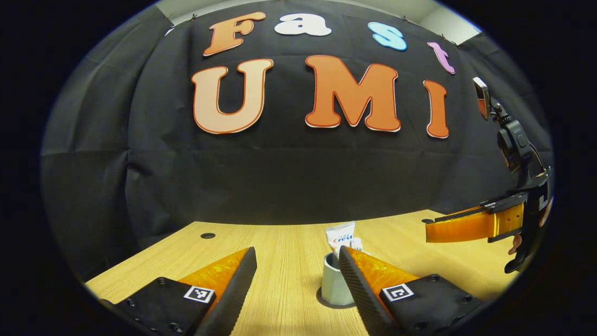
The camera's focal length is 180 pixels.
Query: I need to know which is nearer the camera, the surface at (323, 238) or the surface at (337, 301).
Result: Checking the surface at (323, 238) against the surface at (337, 301), the one with less depth is the surface at (337, 301).
Query: Is the surface at (185, 127) nearer the camera than the surface at (420, 169), or is it the reverse?
Result: Between the surface at (420, 169) and the surface at (185, 127), the nearer to the camera turns out to be the surface at (185, 127).
Query: distance camera the surface at (179, 72)
Result: The depth of the surface at (179, 72) is 0.467 m.
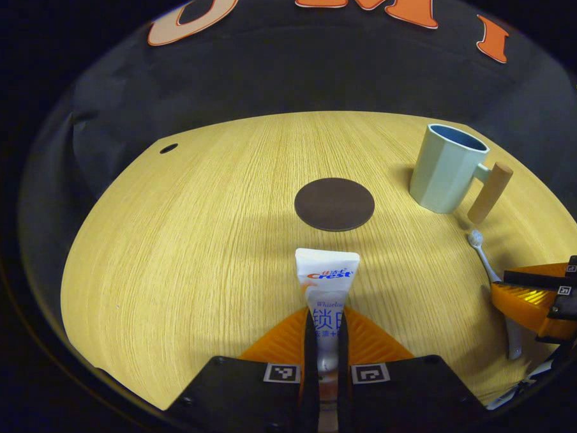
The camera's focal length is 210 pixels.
Query: I need to know which is nearer the camera, the surface at (330, 187) or the surface at (311, 372).
Result: Checking the surface at (330, 187) against the surface at (311, 372), the one with less depth is the surface at (311, 372).
Query: Is the surface at (363, 284) nearer the camera than the surface at (351, 179), or is it the reverse?
Result: Between the surface at (351, 179) and the surface at (363, 284), the nearer to the camera turns out to be the surface at (363, 284).
Query: distance camera the surface at (325, 350)
Result: The depth of the surface at (325, 350) is 0.082 m.
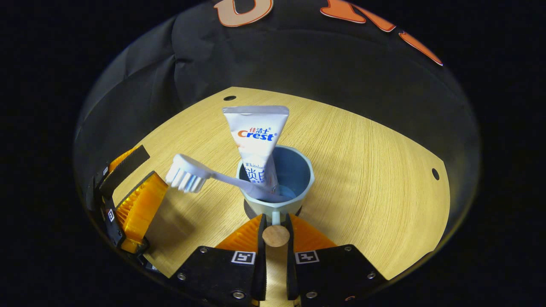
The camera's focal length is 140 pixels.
Query: I need to know which is nearer the camera, the surface at (284, 73) or the surface at (376, 216).
Result: Checking the surface at (284, 73) against the surface at (376, 216), the one with less depth is the surface at (376, 216).
Query: Is the surface at (274, 238) nearer the camera than the surface at (228, 85), or is it the reverse?
Result: Between the surface at (228, 85) and the surface at (274, 238), the nearer to the camera turns out to be the surface at (274, 238).
Query: distance camera the surface at (226, 192)
Result: The depth of the surface at (226, 192) is 0.211 m.
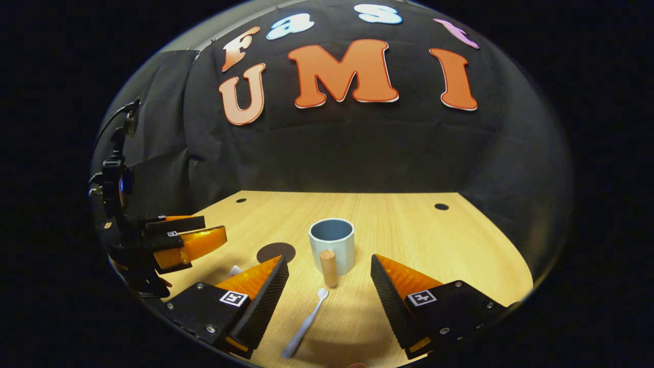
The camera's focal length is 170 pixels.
Query: I need to know which is nearer the camera, the surface at (374, 162) or the surface at (274, 161).
Result: Checking the surface at (374, 162) against the surface at (274, 161), the one with less depth is the surface at (374, 162).
Query: Is the surface at (344, 100) nearer the camera than the surface at (324, 193), or is it the reverse?
Result: Between the surface at (324, 193) and the surface at (344, 100), the nearer to the camera turns out to be the surface at (344, 100).
Query: distance camera the surface at (348, 193)
Result: The depth of the surface at (348, 193) is 0.658 m.
